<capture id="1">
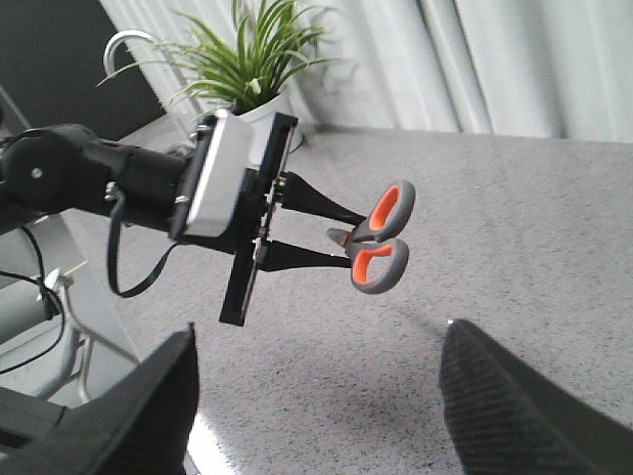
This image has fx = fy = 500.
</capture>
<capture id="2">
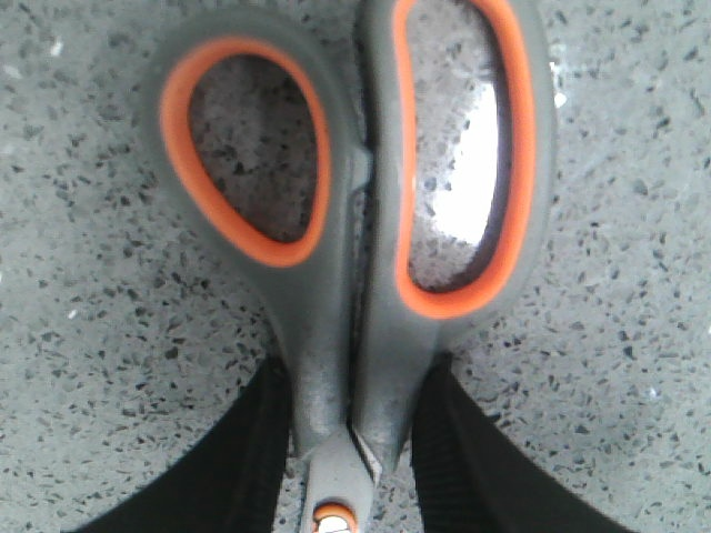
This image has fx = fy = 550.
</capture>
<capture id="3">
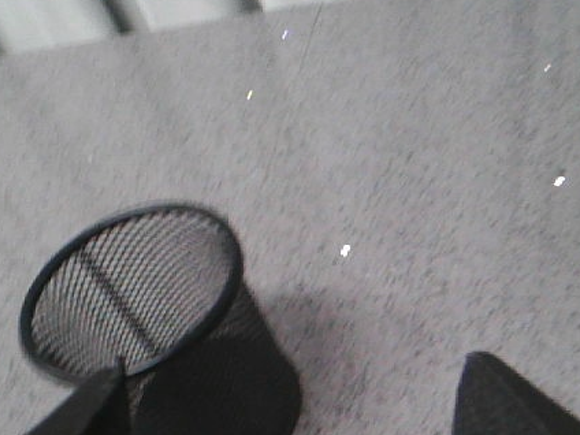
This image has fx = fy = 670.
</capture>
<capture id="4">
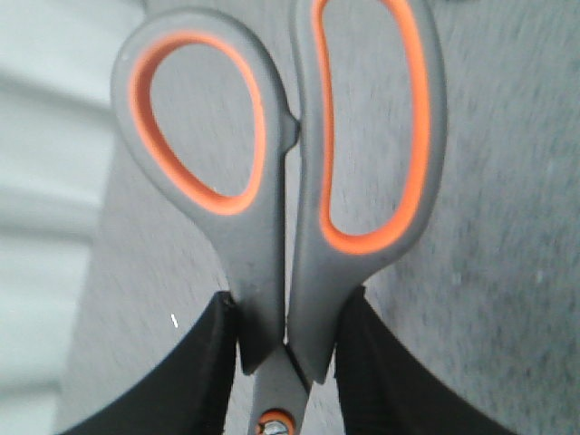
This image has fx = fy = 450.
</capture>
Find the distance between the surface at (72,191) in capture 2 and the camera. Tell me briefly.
Roughly 11.5 cm.
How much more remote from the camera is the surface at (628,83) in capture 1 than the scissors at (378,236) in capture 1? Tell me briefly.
Something like 27.2 cm.
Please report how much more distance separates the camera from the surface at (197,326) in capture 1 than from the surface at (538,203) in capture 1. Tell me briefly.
About 9.6 cm.
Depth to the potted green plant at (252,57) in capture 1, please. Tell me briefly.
About 105.5 cm from the camera.
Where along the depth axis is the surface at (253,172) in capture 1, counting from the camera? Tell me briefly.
35.9 cm from the camera.
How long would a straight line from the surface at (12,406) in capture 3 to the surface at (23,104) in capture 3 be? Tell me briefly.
About 35.0 cm apart.
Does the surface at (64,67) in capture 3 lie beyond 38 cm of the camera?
Yes.
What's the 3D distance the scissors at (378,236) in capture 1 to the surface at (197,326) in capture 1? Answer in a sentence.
My estimate is 43.2 cm.
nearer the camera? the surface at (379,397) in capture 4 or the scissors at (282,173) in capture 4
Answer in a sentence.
That's the surface at (379,397) in capture 4.
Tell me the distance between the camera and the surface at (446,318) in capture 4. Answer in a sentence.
The camera is 25.5 cm from the surface at (446,318) in capture 4.
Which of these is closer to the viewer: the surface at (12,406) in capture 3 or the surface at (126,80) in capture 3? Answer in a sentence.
The closer one is the surface at (12,406) in capture 3.
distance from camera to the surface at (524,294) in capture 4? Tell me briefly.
Close to 23.3 cm.
